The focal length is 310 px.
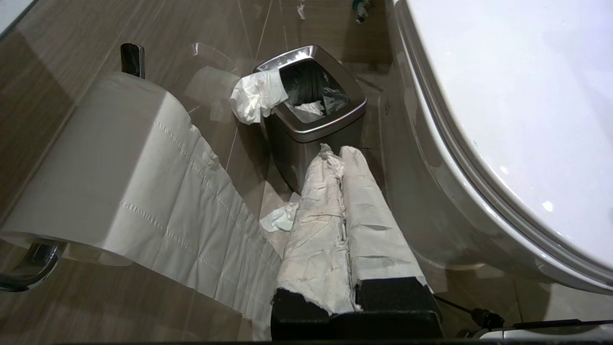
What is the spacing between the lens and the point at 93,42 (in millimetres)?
241

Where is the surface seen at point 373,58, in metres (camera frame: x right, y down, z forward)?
(0.219, -0.390, 1.038)

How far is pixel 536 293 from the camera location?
0.670 metres

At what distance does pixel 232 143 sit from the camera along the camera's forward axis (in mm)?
580

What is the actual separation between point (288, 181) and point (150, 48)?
515mm

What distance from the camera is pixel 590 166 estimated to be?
0.334 m

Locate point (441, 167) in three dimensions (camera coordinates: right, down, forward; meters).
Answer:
(0.171, -0.010, 0.399)

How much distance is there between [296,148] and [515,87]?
1.188 ft

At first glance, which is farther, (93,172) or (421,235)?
(421,235)

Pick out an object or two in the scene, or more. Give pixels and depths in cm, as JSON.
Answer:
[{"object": "wall paper roll", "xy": [110, 163], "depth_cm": 16.4}]

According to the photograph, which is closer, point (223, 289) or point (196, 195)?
point (196, 195)

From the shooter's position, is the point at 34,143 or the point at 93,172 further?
the point at 34,143

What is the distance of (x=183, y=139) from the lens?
20.9 cm

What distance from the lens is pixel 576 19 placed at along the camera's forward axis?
1.441 ft

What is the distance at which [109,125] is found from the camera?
17.1 cm

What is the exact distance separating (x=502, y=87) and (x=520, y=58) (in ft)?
0.207

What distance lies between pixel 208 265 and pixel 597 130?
1.452 ft

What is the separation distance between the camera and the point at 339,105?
665mm
